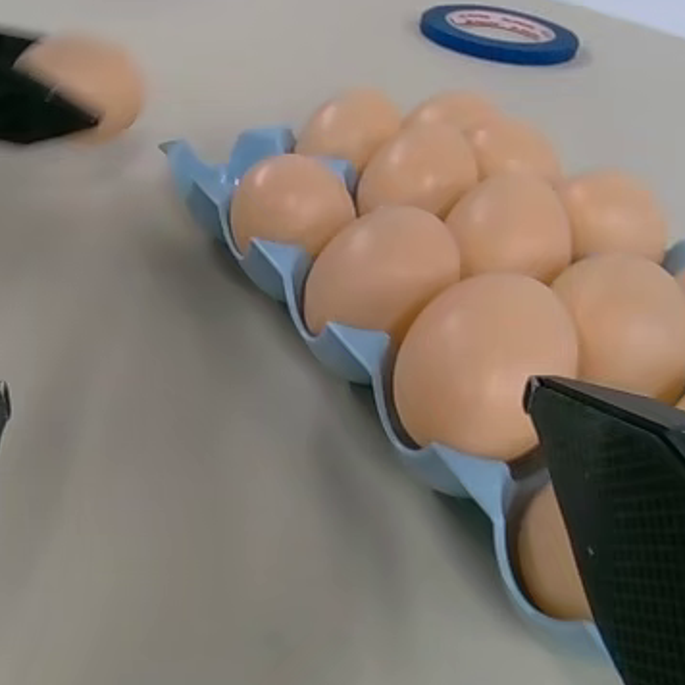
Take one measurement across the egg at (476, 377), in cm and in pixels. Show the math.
Actual size: about 5.0 cm
Endpoints: (440, 443), (532, 279)
Size in the image = sqrt((532 - 440)^2 + (443 - 279)^2) = 188 px
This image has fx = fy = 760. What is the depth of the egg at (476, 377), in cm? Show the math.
Depth = focal length * actual size / size in the image = 760 * 5.0 / 188 = 20.2 cm
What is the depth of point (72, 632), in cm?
16.6
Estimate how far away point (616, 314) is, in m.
0.21
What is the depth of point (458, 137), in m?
0.28
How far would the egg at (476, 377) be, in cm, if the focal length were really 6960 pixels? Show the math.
Depth = focal length * actual size / size in the image = 6960 * 5.0 / 188 = 185.1 cm
